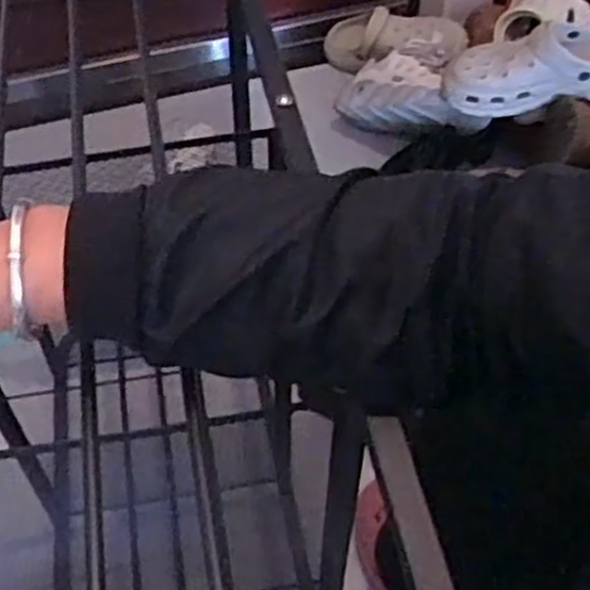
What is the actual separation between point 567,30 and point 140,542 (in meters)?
0.844

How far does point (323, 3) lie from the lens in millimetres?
1441

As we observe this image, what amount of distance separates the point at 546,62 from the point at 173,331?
863 mm

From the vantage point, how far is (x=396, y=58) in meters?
1.215

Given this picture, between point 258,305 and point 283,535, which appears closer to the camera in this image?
point 258,305

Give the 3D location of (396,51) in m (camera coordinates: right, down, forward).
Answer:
(0.155, -0.374, 1.231)

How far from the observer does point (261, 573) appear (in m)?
0.874

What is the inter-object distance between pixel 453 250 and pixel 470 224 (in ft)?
0.047

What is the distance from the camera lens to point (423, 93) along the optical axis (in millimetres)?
1147

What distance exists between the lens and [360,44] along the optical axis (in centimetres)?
135.3

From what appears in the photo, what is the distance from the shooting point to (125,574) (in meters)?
0.843

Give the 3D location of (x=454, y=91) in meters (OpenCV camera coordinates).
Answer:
(0.211, -0.273, 1.082)

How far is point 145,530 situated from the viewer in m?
0.863

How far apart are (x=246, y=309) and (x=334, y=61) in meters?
1.154

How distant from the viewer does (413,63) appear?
119.1 cm

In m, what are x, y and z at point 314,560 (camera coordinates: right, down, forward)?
(0.019, 0.279, 0.876)

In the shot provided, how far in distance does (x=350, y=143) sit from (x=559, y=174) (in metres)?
0.981

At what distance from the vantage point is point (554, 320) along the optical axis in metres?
0.326

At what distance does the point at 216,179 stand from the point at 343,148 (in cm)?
96.3
